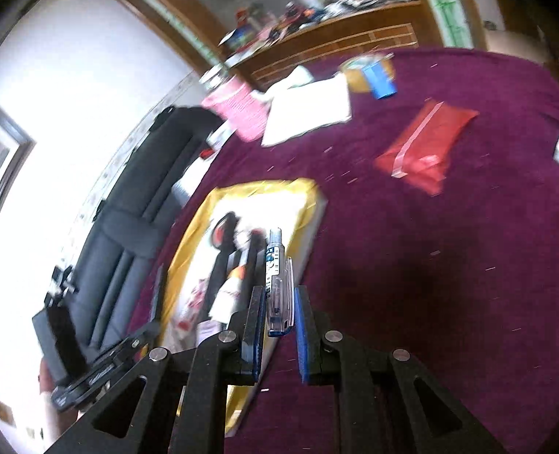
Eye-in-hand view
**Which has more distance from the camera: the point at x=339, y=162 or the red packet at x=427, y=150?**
The point at x=339, y=162 is farther.

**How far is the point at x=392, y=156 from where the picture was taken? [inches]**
The depth is 9.0in.

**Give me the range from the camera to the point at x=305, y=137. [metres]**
The point at x=305, y=137 sits about 0.372m away.

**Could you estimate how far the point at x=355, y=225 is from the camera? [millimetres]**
Roughly 233mm from the viewpoint.

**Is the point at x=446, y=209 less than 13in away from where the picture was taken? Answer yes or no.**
yes

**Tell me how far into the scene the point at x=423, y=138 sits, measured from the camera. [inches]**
8.2in or so.

